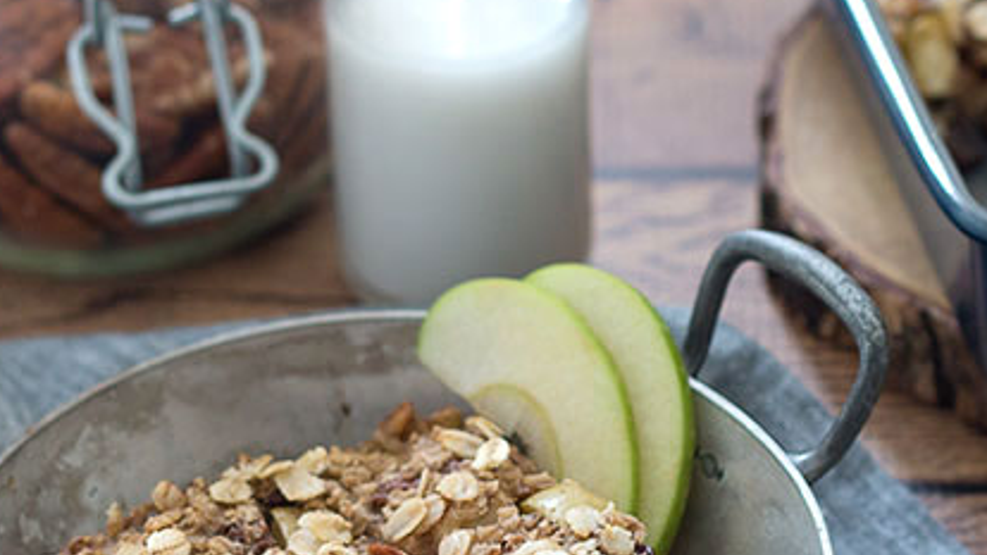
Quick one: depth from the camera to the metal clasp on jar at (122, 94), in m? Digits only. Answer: 0.685
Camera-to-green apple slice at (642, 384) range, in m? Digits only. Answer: 0.626
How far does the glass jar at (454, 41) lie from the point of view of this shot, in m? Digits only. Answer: 0.694
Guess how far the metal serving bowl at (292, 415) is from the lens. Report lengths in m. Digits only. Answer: 0.653
